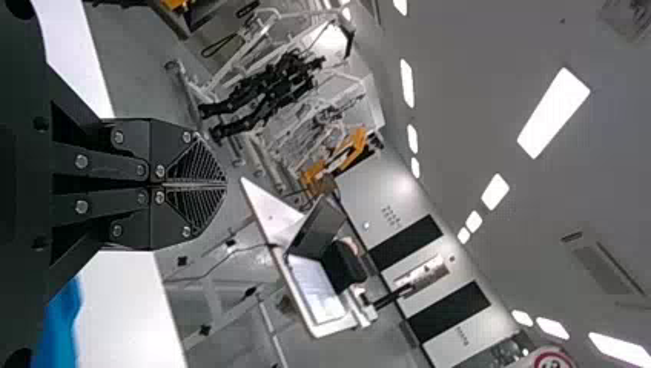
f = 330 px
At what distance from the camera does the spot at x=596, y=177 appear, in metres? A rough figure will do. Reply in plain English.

In camera coordinates, the spot at x=596, y=177 has a depth of 2.77 metres.

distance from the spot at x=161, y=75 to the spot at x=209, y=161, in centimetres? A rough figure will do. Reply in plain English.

distance from the spot at x=161, y=75 to the spot at x=209, y=161 is roughly 341 centimetres

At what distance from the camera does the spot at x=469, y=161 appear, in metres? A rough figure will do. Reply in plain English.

The spot at x=469, y=161 has a depth from the camera of 5.30 metres.

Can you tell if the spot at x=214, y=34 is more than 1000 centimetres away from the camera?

No

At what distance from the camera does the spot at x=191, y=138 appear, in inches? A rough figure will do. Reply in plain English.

Along the camera's viewing axis, the spot at x=191, y=138 is 6 inches out.

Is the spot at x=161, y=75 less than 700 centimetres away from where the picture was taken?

Yes

